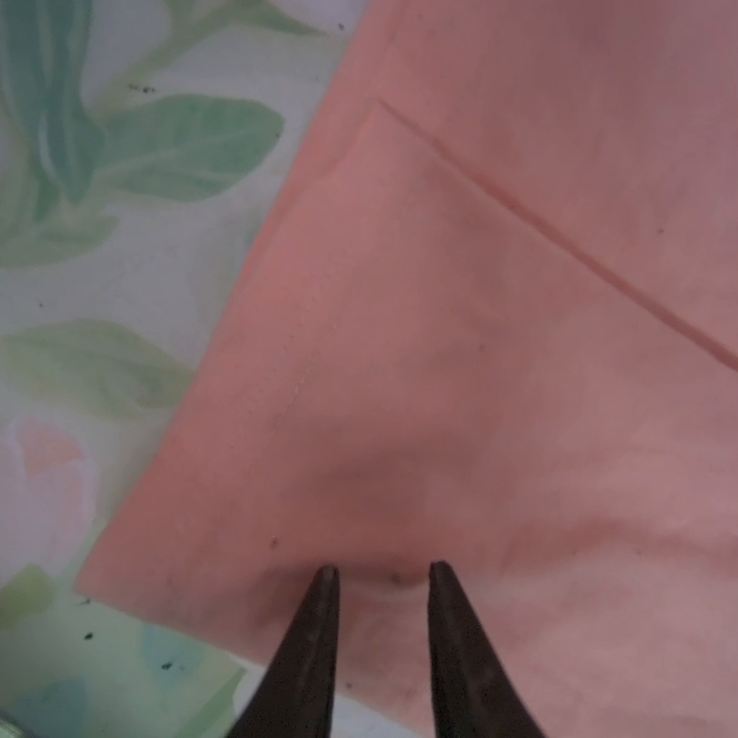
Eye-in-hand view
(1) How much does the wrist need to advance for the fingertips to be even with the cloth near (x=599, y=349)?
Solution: approximately 3.4 cm
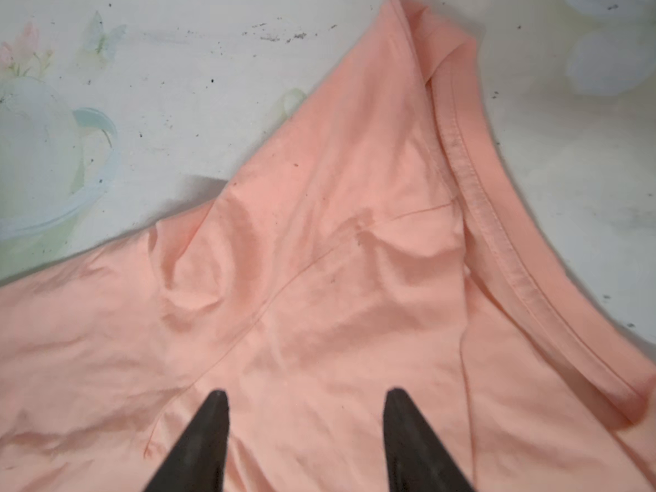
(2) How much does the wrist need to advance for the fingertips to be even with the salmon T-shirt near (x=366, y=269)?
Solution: approximately 11.4 cm
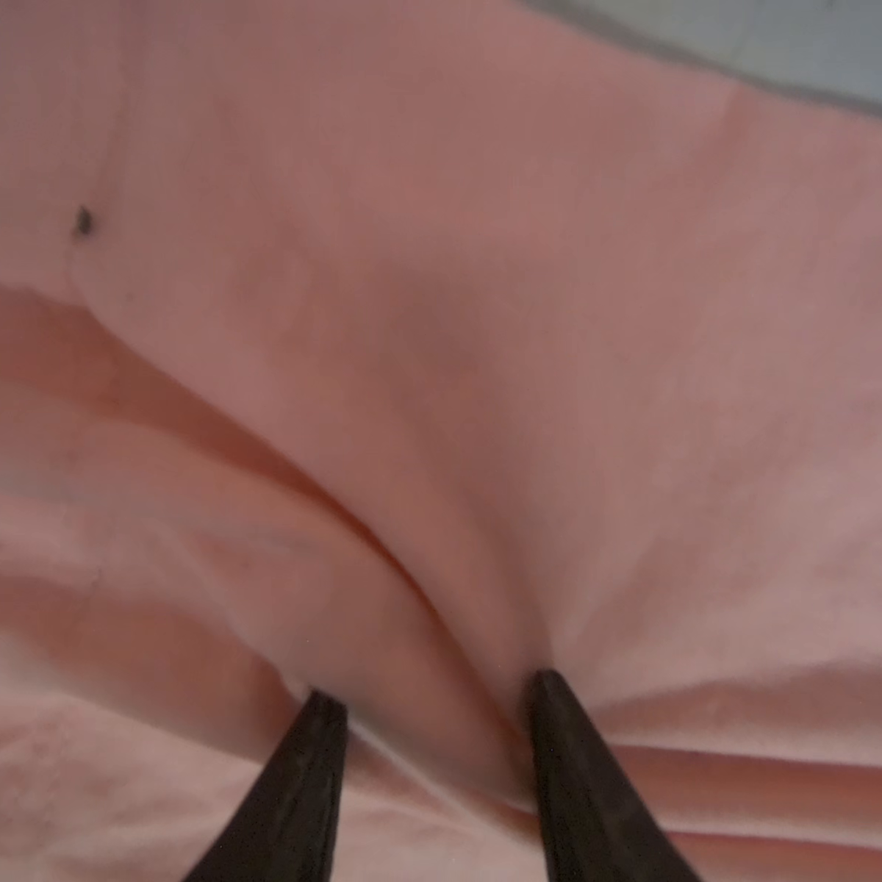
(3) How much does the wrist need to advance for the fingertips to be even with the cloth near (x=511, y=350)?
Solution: approximately 1.7 cm
